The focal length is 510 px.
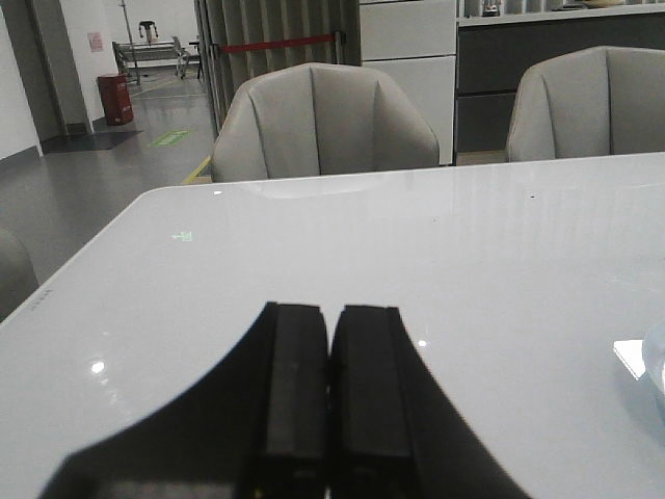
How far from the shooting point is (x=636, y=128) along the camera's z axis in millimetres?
1034

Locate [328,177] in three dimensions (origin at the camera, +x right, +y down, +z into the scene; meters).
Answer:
(-0.008, -0.087, 0.896)

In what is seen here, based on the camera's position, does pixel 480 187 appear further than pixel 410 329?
Yes

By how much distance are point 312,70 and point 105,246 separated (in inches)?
26.02

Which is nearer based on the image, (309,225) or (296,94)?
(309,225)

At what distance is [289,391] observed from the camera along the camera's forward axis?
0.279 feet

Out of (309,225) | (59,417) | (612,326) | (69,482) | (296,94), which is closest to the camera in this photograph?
(69,482)

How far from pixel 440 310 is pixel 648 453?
0.20m

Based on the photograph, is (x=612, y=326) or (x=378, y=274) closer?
(x=612, y=326)

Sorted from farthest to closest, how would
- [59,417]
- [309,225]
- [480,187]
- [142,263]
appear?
[480,187] > [309,225] > [142,263] > [59,417]

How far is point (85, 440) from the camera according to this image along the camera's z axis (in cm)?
35.5

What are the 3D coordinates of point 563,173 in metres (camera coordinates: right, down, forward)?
(0.366, -0.085, 0.816)

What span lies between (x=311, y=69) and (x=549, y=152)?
0.54m

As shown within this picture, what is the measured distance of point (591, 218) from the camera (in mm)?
641

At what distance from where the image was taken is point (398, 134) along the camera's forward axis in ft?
3.56

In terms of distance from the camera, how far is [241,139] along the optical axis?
3.492ft

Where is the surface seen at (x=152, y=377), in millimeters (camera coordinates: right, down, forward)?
(-146, 122, 413)

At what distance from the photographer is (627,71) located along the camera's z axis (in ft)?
3.38

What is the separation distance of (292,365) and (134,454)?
33mm

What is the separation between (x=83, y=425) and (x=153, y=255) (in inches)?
11.69

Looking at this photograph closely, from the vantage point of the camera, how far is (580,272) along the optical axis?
51.6cm

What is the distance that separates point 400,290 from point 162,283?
0.861ft

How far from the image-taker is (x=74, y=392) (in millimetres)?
404
